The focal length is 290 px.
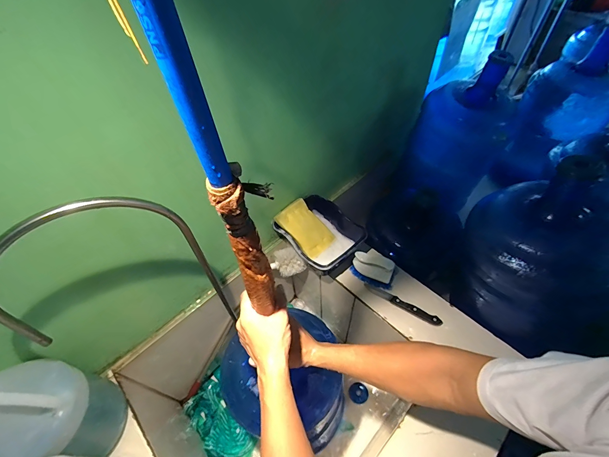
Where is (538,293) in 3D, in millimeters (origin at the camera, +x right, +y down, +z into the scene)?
(411, 113, 515)

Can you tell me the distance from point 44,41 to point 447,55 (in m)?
1.52

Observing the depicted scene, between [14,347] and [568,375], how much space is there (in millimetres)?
717

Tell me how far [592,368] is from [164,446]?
3.132 feet

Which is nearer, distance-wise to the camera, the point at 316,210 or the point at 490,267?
the point at 490,267

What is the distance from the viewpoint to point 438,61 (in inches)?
51.07

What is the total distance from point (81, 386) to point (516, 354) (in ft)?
2.63

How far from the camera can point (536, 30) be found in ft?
5.34

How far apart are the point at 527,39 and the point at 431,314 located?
195.0 cm

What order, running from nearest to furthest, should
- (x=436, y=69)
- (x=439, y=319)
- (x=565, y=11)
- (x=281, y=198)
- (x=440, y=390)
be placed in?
(x=440, y=390), (x=439, y=319), (x=281, y=198), (x=436, y=69), (x=565, y=11)

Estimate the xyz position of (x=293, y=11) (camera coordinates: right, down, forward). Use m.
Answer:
(-0.028, -0.531, 0.716)

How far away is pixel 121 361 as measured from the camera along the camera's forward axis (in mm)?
631

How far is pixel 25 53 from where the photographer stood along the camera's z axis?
0.978 feet

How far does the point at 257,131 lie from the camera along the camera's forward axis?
1.817ft

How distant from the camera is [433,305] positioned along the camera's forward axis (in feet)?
2.19

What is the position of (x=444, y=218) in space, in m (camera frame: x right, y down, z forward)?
(0.433, -0.031, 0.903)

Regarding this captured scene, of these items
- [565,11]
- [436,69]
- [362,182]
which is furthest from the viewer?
[565,11]

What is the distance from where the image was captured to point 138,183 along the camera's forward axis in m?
0.43

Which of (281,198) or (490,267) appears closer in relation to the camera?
(490,267)

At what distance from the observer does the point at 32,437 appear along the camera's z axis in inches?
15.64

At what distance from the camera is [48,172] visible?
35.9 centimetres

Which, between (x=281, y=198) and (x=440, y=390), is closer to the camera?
(x=440, y=390)

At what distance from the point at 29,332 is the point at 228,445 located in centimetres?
65.3
